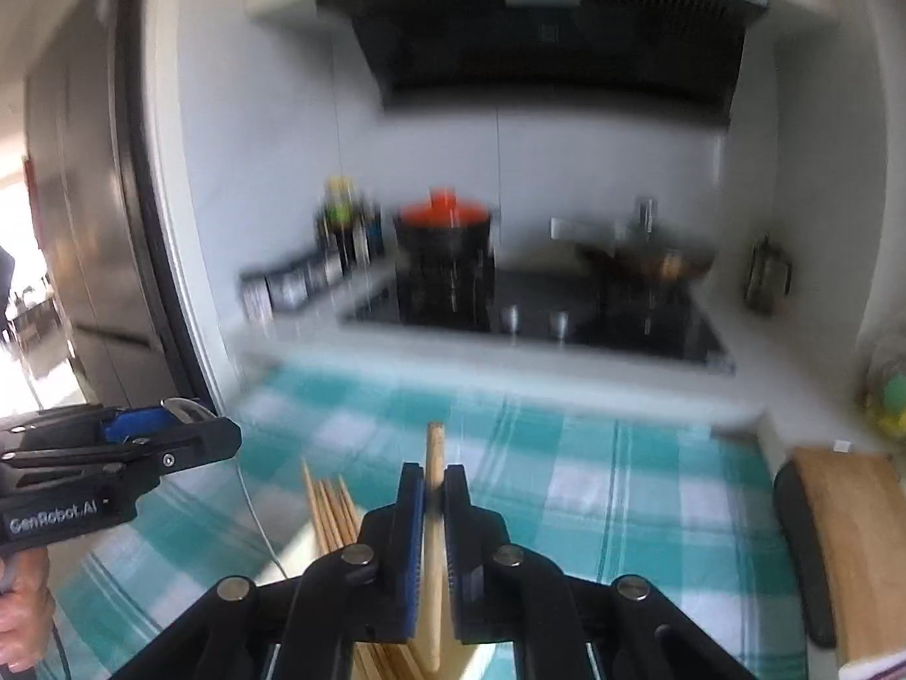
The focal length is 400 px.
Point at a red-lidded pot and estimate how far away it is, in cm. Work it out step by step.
Pixel: (446, 226)
Edge pixels: (394, 224), (490, 224)
Span in pixels = 490 − 394 = 96 px
Actual span ≈ 20.0 cm
Distance = focal length × actual span ÷ span in pixels = 400 × 20.0 ÷ 96 = 83.3 cm
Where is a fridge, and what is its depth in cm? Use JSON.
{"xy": [96, 226], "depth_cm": 71.7}
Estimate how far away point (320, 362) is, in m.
0.723
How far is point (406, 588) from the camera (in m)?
0.073
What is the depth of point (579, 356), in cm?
62.9
